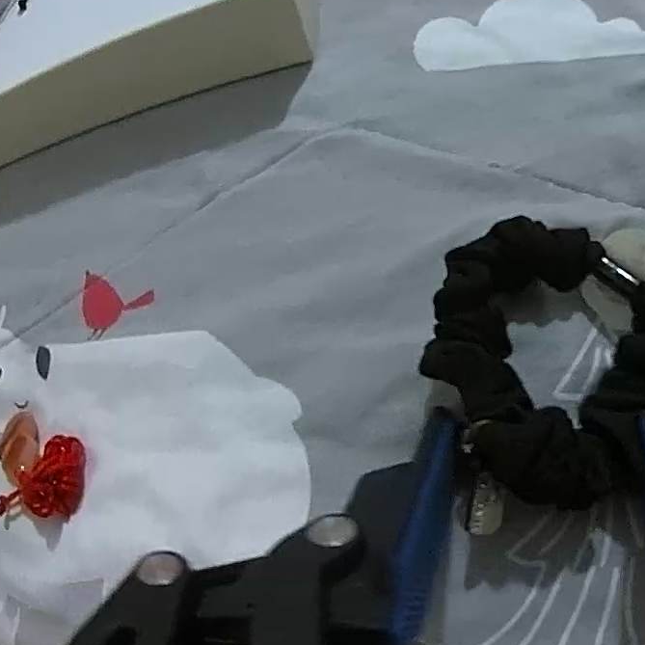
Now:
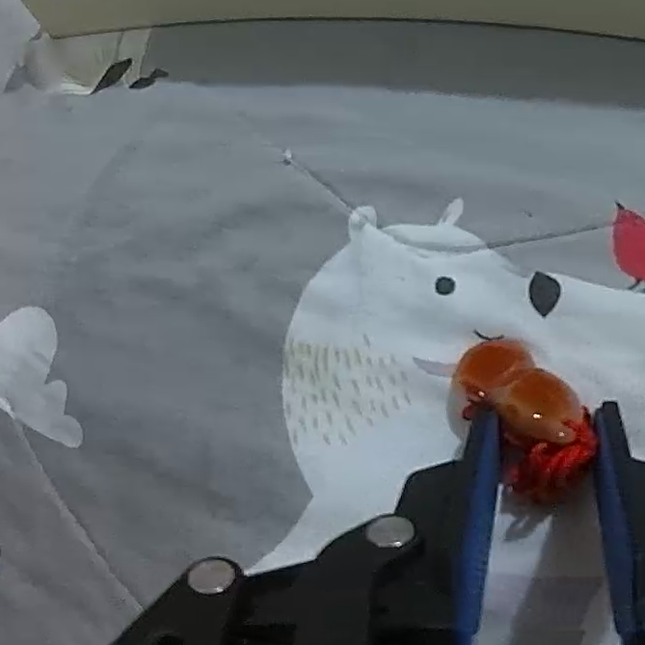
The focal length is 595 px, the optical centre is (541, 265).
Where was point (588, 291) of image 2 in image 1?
[66, 351]
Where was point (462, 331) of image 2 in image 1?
[8, 404]
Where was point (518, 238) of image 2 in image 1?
[32, 323]
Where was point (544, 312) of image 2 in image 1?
[45, 376]
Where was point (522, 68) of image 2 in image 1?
[45, 182]
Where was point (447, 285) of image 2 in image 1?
out of view
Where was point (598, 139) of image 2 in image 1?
[80, 221]
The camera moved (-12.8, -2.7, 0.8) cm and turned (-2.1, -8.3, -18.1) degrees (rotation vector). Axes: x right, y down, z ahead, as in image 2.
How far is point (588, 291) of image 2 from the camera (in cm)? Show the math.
Match in image 1: (66, 351)
Lens distortion: too large to triangulate
Estimated depth ~ 14.1 cm
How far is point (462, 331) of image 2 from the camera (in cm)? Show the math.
Match in image 1: (8, 404)
Lens distortion: too large to triangulate
Estimated depth ~ 13.7 cm
